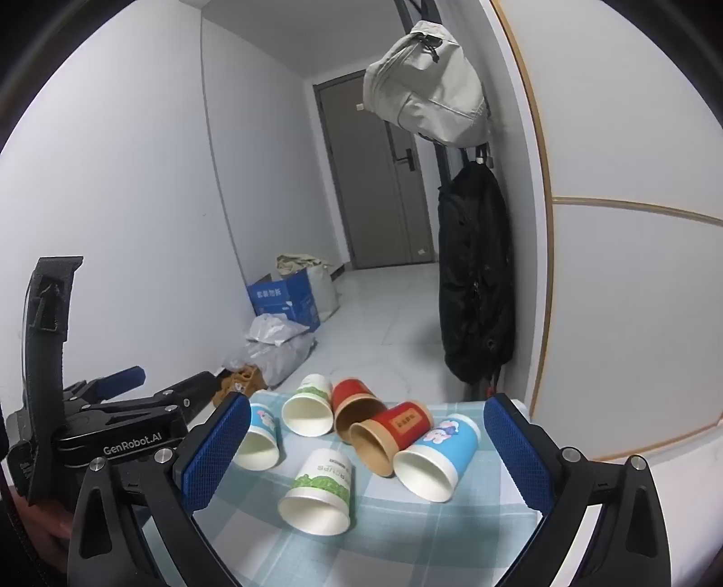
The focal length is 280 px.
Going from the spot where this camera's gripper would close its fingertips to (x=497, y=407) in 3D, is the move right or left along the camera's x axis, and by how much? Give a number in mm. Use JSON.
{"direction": "right", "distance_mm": 48}

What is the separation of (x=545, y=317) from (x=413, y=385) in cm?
75.7

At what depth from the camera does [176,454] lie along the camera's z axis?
63 millimetres

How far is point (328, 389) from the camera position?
38.5 cm

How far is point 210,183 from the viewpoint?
3.859 feet

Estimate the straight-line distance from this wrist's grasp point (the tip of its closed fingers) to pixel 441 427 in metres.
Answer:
0.172

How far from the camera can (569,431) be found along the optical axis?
39.9cm

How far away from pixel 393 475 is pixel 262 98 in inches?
89.38

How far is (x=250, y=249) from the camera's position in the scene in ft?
4.928

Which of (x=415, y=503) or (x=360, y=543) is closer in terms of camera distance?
(x=360, y=543)

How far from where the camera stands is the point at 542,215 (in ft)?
0.914

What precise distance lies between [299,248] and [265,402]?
5.634ft

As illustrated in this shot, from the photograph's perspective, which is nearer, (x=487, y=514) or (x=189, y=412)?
(x=189, y=412)

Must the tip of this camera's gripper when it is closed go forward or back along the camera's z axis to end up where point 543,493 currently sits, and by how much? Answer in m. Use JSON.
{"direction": "back", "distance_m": 0.074}

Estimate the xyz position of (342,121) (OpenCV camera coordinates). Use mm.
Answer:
(-241, -1777, 2155)

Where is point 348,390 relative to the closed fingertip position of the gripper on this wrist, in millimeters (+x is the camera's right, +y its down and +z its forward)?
(-26, 63, 215)

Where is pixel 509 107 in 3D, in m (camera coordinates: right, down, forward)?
(0.192, -0.280, 0.268)

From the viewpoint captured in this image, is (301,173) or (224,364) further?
(301,173)

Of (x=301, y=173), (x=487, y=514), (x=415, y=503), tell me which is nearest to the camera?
(x=487, y=514)

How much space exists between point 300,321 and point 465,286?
1.145 m

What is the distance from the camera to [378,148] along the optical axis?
2.187 meters

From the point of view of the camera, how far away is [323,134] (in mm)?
2218

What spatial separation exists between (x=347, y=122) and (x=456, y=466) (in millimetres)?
2719

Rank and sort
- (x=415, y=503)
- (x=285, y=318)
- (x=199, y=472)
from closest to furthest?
(x=199, y=472) < (x=415, y=503) < (x=285, y=318)

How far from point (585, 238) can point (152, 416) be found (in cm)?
44.6

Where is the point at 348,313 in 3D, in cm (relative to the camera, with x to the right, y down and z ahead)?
(-12.5, 0.6, 179.7)

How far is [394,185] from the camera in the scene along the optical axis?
90.75 inches
